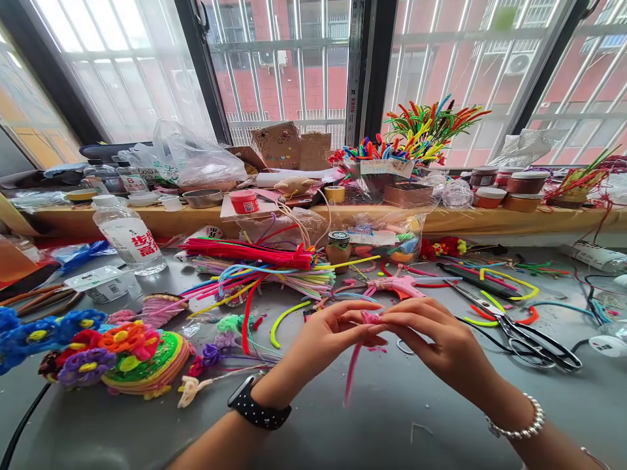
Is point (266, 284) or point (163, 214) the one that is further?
point (163, 214)

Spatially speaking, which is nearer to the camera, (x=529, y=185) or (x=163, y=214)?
(x=529, y=185)

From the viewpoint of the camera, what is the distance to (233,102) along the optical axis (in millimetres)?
986

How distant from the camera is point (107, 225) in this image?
38.9 centimetres

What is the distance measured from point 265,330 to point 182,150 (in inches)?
26.41

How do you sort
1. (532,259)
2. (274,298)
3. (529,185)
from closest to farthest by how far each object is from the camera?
(274,298), (529,185), (532,259)

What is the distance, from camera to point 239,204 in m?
0.474

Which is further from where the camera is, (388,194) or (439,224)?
(388,194)

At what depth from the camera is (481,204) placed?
0.514m

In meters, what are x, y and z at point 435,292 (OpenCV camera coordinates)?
(0.244, 0.154, 0.407)

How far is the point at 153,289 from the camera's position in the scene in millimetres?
461

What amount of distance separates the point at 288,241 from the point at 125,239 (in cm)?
32.6

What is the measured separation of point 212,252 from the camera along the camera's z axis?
45.3 centimetres

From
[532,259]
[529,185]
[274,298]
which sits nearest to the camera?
[274,298]

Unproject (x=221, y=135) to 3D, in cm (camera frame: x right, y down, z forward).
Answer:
(-44.2, -64.2, 100.4)

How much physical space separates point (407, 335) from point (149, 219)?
2.371 feet

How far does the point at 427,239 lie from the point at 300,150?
33.28 inches

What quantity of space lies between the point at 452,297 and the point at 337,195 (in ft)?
1.365

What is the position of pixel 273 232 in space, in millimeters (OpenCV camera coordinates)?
(-98, -9, 517)

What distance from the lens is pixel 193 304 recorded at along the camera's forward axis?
0.393 m

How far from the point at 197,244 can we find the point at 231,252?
0.110 meters

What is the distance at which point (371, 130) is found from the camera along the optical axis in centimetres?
93.0

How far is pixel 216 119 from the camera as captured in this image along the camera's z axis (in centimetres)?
96.3
